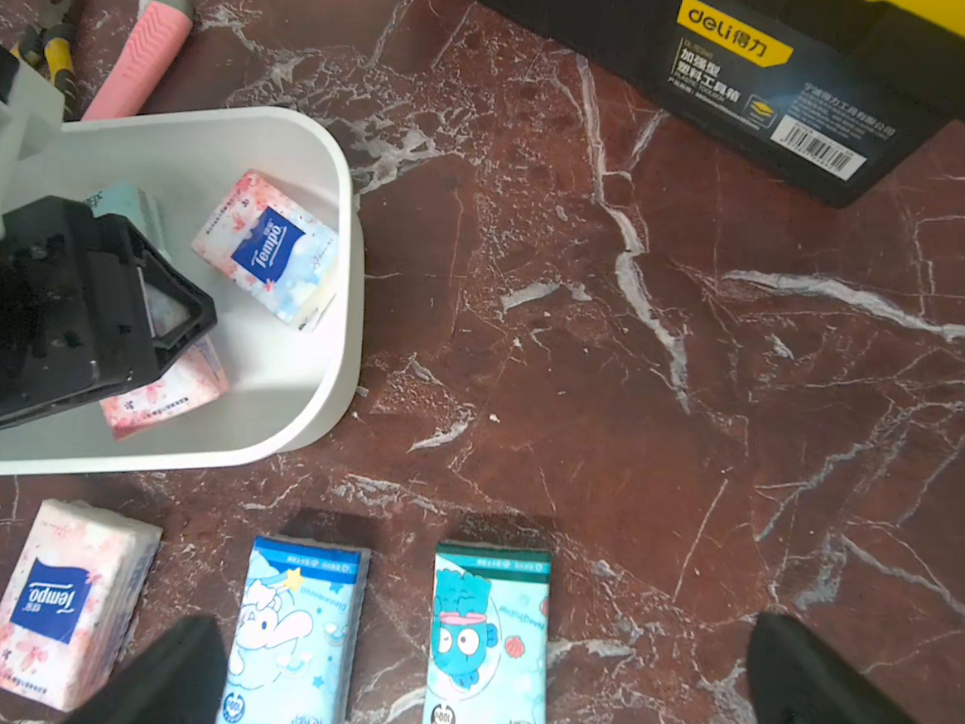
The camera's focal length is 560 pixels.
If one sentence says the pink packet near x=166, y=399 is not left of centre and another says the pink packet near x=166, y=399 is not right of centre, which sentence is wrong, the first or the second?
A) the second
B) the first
B
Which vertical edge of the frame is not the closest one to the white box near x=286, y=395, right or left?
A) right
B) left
A
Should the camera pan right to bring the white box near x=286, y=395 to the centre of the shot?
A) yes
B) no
B
